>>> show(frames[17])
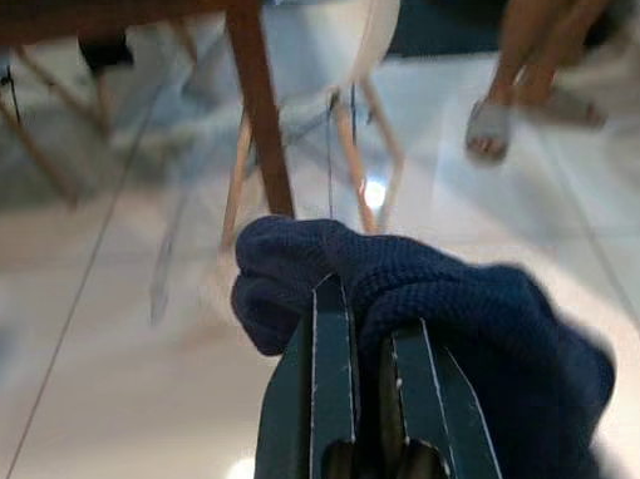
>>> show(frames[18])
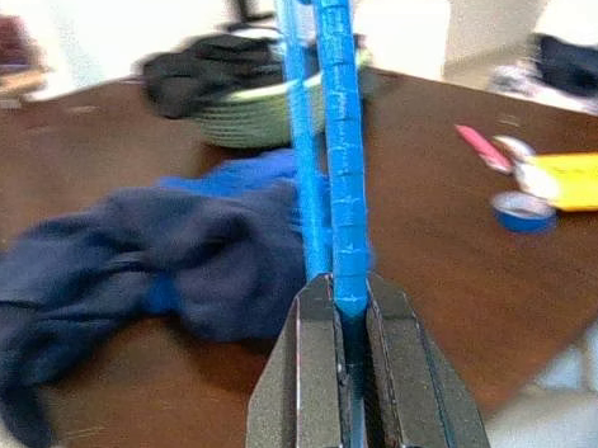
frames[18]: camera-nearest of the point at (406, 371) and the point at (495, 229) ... point at (406, 371)
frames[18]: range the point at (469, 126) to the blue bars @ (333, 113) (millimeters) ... 609
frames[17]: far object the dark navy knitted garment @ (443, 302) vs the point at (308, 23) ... point at (308, 23)
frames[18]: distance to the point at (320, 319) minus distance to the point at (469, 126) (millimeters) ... -564
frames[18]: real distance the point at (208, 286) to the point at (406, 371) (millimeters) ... 304
